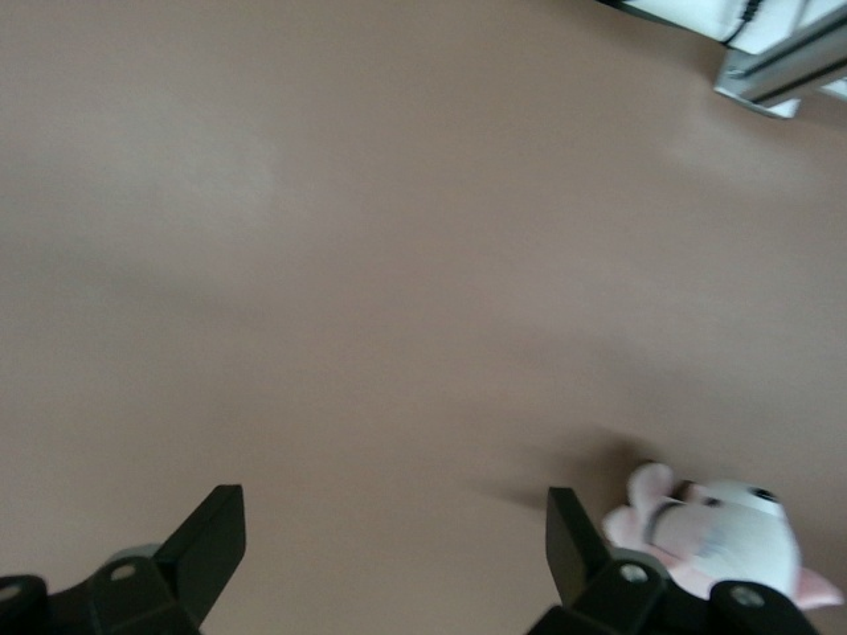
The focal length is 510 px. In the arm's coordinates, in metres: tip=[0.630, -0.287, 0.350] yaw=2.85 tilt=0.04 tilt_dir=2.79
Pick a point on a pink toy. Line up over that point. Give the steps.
Pink toy: at (728, 532)
Spot straight below the gripper: (403, 353)
Offset right in the picture: about 0.248 m
Offset up in the picture: about -0.123 m
Picture right, in the arm's axes = (cos(yaw), sin(yaw)) = (cos(2.85), sin(2.85)) = (-0.958, 0.287)
Picture up, in the arm's axes = (-sin(yaw), cos(yaw)) = (-0.287, -0.958)
Move = offset right * picture right + offset up * picture up = 0.248 * (-0.958, 0.287) + (-0.123) * (-0.287, -0.958) = (-0.202, 0.189) m
New position = tip + move = (0.630, -0.287) + (-0.202, 0.189) = (0.428, -0.098) m
Distance to move = sqrt((-0.202)^2 + 0.189^2) = 0.277 m
Lined up before the move (within 0.02 m)? 0.277 >= 0.02, so no
